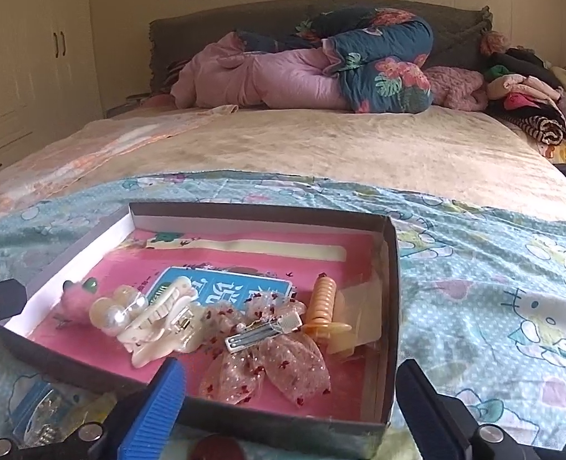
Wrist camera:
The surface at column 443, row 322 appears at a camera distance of 23.0cm.
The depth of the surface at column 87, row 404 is 17.3cm.
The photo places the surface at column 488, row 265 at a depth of 29.5cm.
